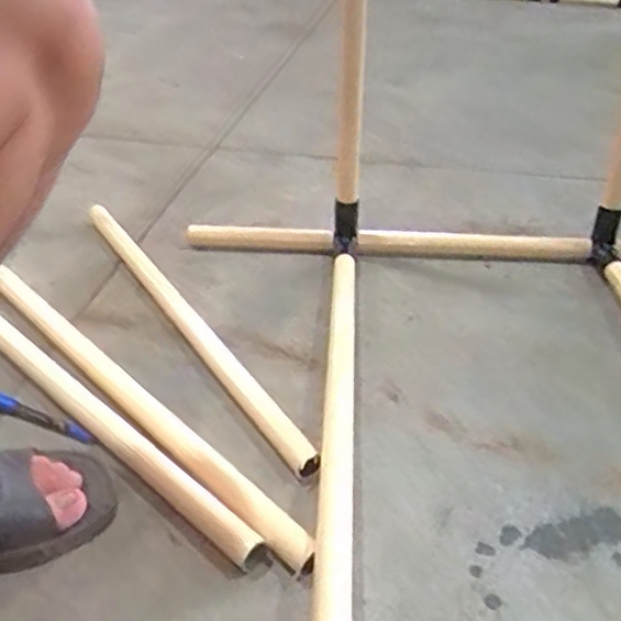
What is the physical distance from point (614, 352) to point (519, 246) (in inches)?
8.79

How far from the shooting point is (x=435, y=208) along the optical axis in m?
1.101

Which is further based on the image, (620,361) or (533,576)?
(620,361)

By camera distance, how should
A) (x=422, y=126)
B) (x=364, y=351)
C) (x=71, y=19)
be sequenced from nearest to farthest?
1. (x=71, y=19)
2. (x=364, y=351)
3. (x=422, y=126)

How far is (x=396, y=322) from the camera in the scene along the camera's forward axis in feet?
2.684

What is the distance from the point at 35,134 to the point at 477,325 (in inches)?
21.97

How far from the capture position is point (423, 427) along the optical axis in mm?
680

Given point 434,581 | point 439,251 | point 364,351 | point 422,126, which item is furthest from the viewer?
point 422,126

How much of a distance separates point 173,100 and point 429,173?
0.761m

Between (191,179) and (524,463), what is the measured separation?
75.1 cm

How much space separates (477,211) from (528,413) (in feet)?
1.519

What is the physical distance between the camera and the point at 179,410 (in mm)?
668

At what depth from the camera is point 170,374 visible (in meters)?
0.738

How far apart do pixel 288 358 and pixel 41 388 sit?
0.261m

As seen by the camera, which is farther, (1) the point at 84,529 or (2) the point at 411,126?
(2) the point at 411,126

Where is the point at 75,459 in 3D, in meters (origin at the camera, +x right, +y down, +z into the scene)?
(-0.208, 0.132, 0.610)

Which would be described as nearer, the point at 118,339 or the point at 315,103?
the point at 118,339

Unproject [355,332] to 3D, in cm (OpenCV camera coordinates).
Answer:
(5.1, 2.5, 78.5)

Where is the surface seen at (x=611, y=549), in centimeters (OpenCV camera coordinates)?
(24.5, 19.4, 57.0)

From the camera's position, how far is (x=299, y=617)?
20.27 inches

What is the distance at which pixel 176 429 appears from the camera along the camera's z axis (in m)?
0.643

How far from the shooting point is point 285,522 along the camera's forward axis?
1.818 ft

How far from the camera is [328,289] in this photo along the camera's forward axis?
2.820 ft
